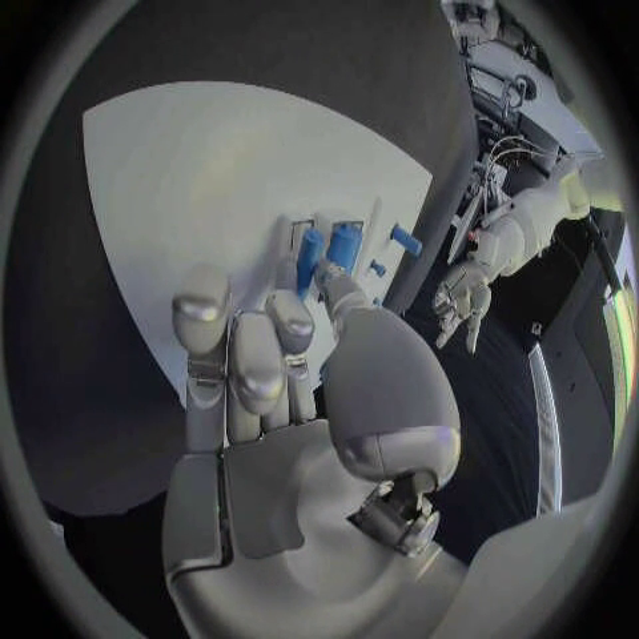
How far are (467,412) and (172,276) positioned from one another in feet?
4.53

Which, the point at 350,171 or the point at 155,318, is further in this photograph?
the point at 350,171

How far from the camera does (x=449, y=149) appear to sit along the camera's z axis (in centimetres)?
23.3

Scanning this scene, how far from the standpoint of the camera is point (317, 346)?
268 mm

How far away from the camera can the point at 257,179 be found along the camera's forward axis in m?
0.10

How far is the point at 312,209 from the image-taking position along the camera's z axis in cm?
13.4

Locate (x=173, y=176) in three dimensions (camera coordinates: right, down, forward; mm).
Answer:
(-72, -57, 62)

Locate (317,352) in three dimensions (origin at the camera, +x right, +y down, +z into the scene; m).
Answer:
(0.003, 0.043, 0.279)

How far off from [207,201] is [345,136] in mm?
110

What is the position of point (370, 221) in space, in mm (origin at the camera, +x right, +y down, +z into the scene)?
(64, -89, 190)

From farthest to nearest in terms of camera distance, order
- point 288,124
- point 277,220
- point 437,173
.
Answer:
point 437,173, point 277,220, point 288,124

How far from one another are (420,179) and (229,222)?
27.5 centimetres

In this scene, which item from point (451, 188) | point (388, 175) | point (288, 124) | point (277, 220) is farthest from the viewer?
point (451, 188)

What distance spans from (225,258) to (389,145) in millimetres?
182

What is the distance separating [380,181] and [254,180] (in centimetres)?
14.0

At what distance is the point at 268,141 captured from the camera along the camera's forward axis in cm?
8.5

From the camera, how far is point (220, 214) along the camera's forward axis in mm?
91

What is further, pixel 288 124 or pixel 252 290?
pixel 252 290

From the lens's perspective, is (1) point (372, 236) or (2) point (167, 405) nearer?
(2) point (167, 405)

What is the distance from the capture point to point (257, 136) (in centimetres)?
7.9

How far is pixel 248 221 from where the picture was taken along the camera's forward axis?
10.6cm

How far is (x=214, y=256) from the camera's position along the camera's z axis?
0.10m

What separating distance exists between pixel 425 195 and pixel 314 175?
25.7 cm
